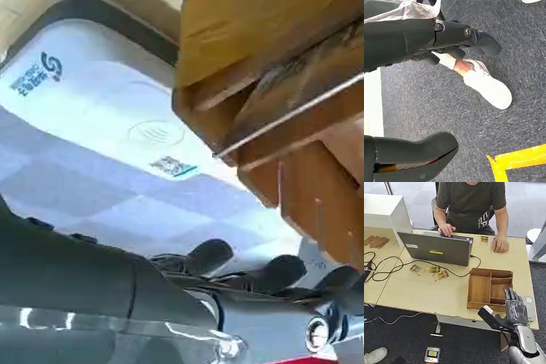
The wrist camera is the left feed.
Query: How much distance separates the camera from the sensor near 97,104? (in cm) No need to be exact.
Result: 24 cm
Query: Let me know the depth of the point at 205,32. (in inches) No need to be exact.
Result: 7 in
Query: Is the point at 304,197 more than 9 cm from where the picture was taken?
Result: yes
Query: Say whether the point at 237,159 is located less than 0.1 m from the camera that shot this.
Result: no
